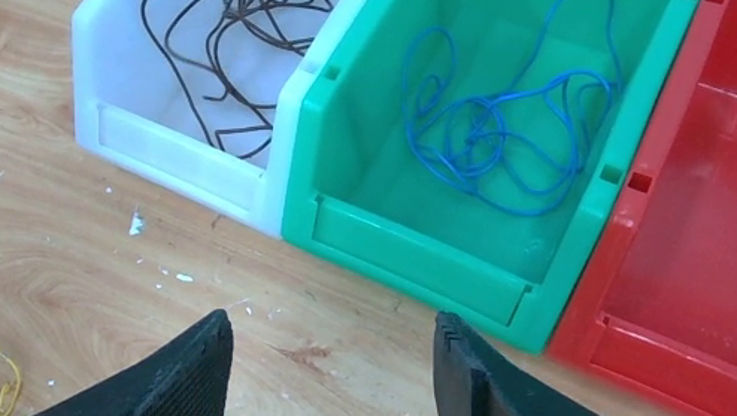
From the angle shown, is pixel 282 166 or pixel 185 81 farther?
pixel 185 81

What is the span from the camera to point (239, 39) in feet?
1.200

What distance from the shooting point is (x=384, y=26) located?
0.884ft

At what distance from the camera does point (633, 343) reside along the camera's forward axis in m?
0.232

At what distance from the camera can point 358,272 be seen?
0.275 m

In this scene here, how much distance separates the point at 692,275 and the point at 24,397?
31.2cm

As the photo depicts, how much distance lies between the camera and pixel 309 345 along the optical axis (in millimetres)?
290

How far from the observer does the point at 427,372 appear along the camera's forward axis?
0.915ft

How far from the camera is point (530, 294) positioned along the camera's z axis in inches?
9.47

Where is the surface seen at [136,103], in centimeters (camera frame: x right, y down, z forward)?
(-11.6, -5.2, 32.2)

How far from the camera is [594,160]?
0.865 ft

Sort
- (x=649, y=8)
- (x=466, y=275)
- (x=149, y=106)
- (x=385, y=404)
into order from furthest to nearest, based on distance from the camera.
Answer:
1. (x=149, y=106)
2. (x=649, y=8)
3. (x=385, y=404)
4. (x=466, y=275)

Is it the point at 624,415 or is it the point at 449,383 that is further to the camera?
the point at 624,415

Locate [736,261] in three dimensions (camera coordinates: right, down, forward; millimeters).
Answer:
(163, 24, 283)

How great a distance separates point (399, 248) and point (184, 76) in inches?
6.50

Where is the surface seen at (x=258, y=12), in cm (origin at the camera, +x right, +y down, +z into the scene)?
(-6.3, -11.1, 37.2)

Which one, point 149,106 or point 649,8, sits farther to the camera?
point 149,106

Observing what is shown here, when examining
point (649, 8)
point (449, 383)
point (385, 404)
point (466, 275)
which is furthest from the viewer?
point (649, 8)

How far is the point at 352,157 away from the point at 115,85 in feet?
0.396

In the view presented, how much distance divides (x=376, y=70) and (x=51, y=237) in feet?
0.627

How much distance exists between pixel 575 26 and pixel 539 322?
0.550 ft

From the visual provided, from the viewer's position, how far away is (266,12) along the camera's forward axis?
14.55 inches

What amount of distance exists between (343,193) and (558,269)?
111mm
